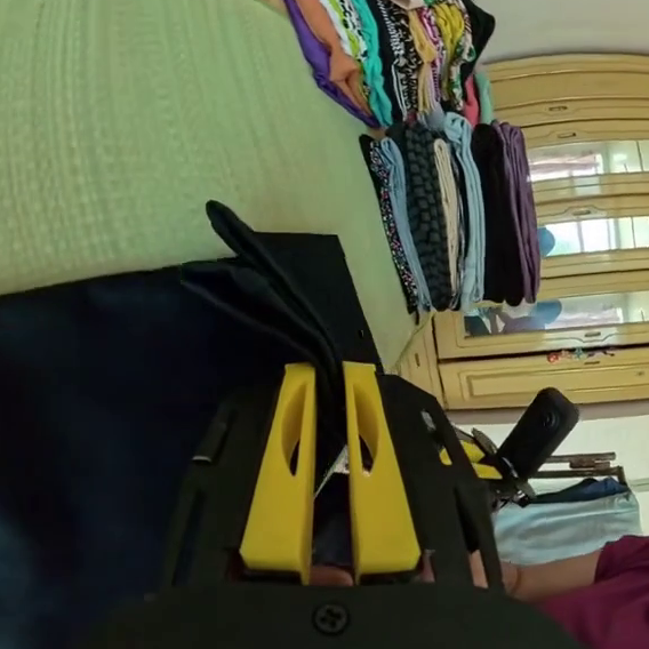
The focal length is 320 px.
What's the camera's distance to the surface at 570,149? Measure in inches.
It's roughly 57 inches from the lens.
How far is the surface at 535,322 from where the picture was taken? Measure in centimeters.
I'd estimate 187 centimeters.
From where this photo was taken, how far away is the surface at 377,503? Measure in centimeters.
It's 7 centimeters away.
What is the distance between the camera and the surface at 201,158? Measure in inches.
Its depth is about 14 inches.
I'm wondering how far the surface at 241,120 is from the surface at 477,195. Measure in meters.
About 0.67 meters apart.
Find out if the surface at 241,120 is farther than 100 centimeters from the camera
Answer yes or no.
no
